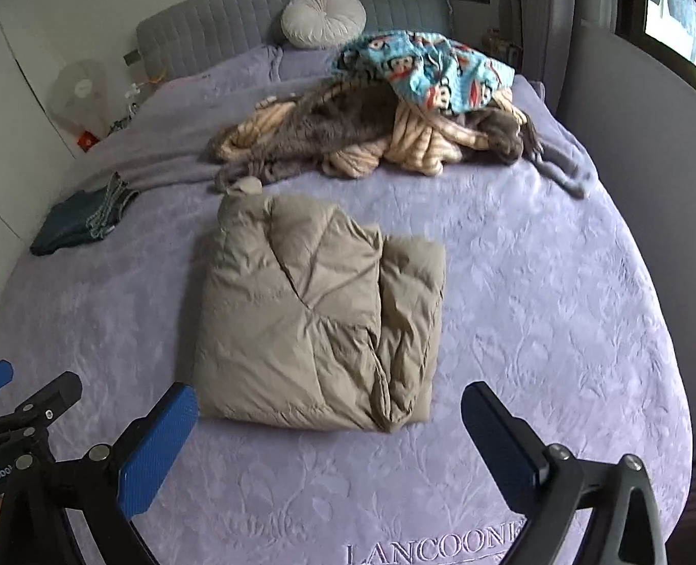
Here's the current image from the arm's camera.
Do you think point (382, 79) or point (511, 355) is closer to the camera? point (511, 355)
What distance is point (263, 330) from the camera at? approx. 31.7cm
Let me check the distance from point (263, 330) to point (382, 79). approx. 62.0cm
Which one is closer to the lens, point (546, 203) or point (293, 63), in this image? point (546, 203)
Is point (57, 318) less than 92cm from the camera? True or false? true
